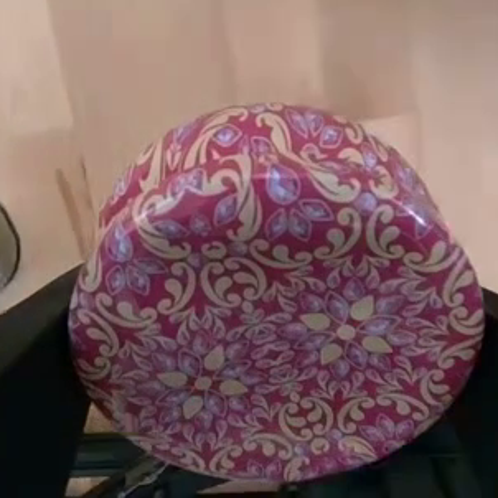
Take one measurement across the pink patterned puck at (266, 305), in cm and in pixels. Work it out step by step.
Physical size ~ 6.4 cm
Edges: (165, 135), (361, 466)
Apparent size = sqrt((361 - 165)**2 + (466 - 135)**2) = 385 px
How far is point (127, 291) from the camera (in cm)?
7.5
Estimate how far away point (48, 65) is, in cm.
30.1
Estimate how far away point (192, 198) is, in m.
0.07
